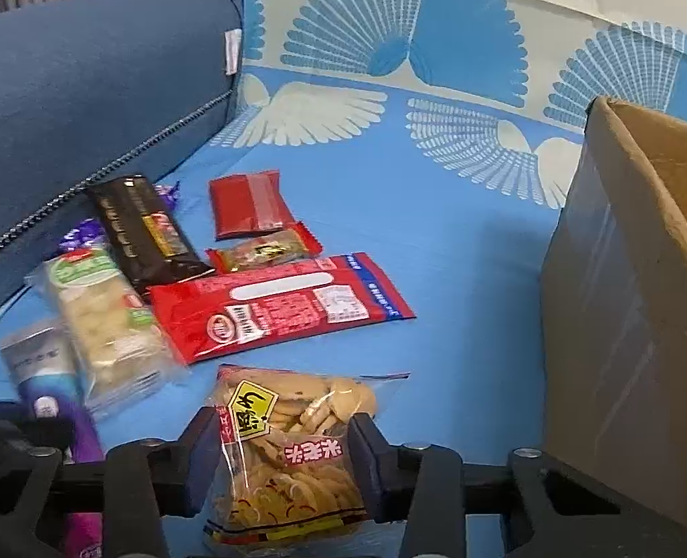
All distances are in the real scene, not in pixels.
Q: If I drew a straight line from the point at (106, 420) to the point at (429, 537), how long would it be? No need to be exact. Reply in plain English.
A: I'd say 7 inches.
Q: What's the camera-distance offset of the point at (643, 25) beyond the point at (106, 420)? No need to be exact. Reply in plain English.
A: Just about 9 inches.
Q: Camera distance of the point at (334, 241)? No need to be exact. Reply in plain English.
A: Roughly 14 inches from the viewpoint.
